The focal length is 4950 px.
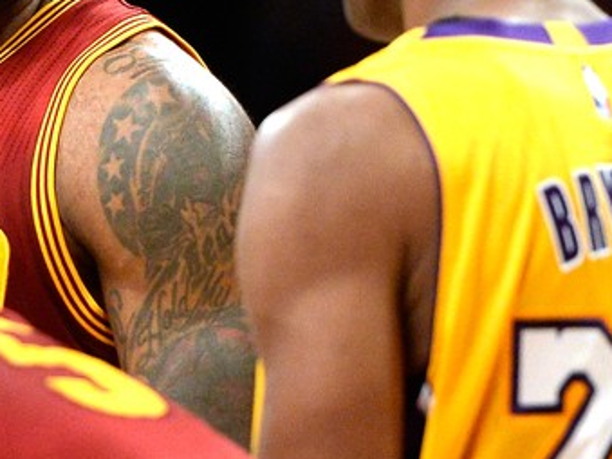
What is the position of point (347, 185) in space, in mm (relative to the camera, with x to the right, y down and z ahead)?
(45, -48, 5406)

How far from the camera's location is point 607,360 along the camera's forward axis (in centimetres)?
543

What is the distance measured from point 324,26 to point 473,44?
8829mm

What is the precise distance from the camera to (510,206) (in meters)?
5.43

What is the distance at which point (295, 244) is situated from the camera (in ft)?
17.8

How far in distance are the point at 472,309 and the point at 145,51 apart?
111 inches

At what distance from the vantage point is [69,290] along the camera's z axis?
7.90 metres

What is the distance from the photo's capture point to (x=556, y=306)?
5442 mm

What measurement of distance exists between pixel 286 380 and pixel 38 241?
252 centimetres

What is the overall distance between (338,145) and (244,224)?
0.59ft

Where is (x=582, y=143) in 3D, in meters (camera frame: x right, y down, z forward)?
(0.31, -0.10, 5.57)

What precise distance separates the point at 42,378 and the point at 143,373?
249 centimetres

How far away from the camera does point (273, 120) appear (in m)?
5.62

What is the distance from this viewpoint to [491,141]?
548 cm

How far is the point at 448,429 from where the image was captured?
5.41m

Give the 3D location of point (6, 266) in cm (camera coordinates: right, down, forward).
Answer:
(-48, 6, 793)

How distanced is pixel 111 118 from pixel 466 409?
2603 mm

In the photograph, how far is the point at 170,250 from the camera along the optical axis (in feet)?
25.2

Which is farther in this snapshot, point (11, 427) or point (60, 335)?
point (60, 335)

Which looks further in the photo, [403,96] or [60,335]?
[60,335]
